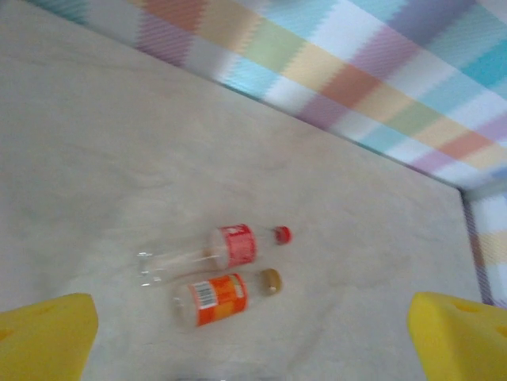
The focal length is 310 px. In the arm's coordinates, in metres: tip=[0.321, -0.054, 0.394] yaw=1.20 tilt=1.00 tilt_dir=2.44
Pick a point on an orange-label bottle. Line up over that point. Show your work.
Orange-label bottle: pixel (212, 300)
Where the gripper would land: (115, 337)
Gap right in the picture ≈ 0.104 m
Gap up in the picture ≈ 0.044 m
Picture right, in the arm's axes = (cos(yaw), sin(yaw)) = (cos(1.20), sin(1.20)) = (0.362, 0.932)
Picture up, in the arm's axes = (-sin(yaw), cos(yaw)) = (-0.932, 0.362)
Move = gap right · picture right + gap up · picture up = 0.104 · (0.362, 0.932) + 0.044 · (-0.932, 0.362) = (-0.003, 0.113) m
Target = tip + move = (0.321, -0.054) + (-0.003, 0.113) = (0.318, 0.059) m
Length of the move = √((-0.003)² + 0.113²) = 0.113 m
Lined up before the move (within 0.02 m)? 0.113 ≥ 0.02, so no
